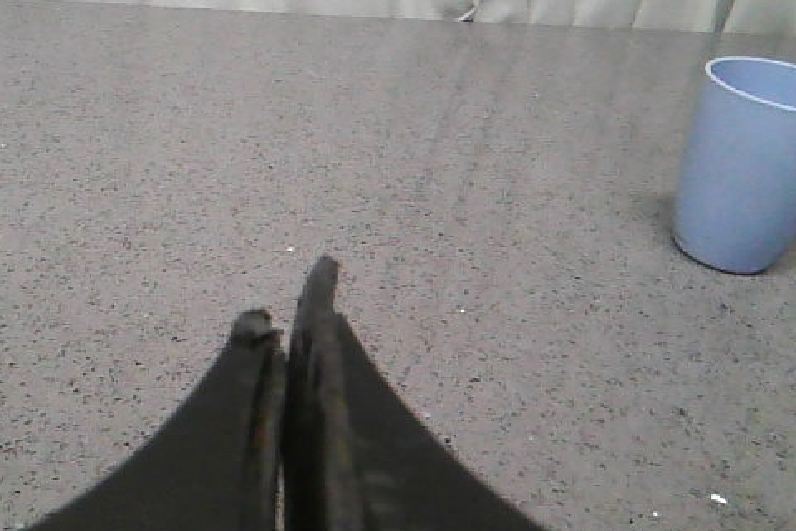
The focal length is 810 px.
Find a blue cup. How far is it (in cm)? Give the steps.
Location: (753, 176)
Opposite edges: (733, 273), (780, 62)
Apparent size = √((780 - 733)² + (273 - 62)²) = 216 px
True size ≈ 12.1 cm
Distance from the camera = focal length × true size / apparent size = 810 × 12.1 / 216 = 45.4 cm
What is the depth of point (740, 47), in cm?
85.3
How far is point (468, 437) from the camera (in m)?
0.337
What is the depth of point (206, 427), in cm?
8.5
